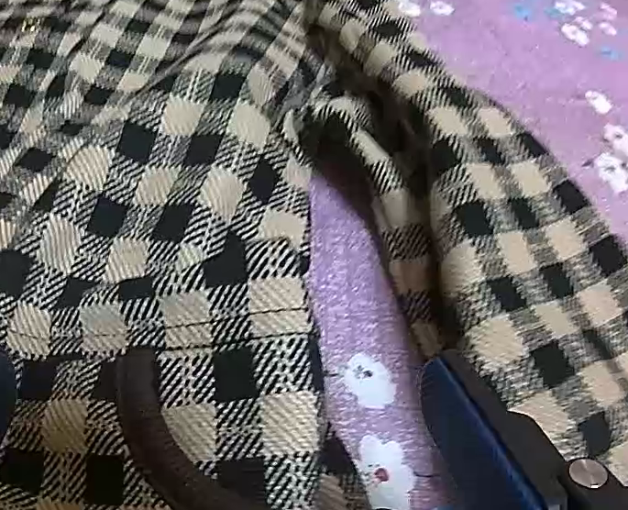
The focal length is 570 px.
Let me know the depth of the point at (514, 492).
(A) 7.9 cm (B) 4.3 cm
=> (A) 7.9 cm
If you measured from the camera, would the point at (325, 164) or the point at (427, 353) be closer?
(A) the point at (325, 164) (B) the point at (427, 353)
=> (B) the point at (427, 353)
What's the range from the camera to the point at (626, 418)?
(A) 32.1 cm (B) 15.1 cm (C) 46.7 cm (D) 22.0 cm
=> (B) 15.1 cm
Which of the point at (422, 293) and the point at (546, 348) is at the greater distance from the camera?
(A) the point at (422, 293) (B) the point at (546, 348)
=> (A) the point at (422, 293)
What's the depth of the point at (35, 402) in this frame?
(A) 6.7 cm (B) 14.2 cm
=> (B) 14.2 cm
